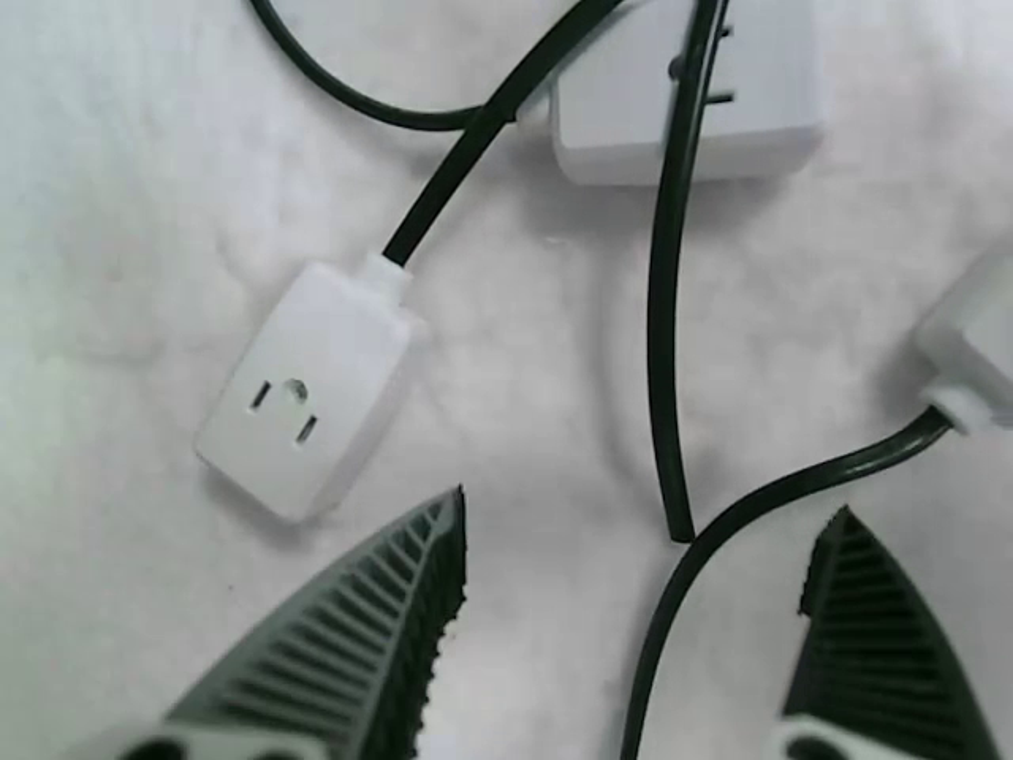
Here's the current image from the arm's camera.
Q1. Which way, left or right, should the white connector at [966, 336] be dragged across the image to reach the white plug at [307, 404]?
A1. left

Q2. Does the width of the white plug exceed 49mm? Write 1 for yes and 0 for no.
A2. 0

